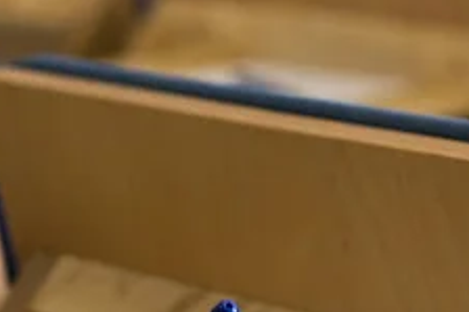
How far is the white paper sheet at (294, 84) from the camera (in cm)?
250.3
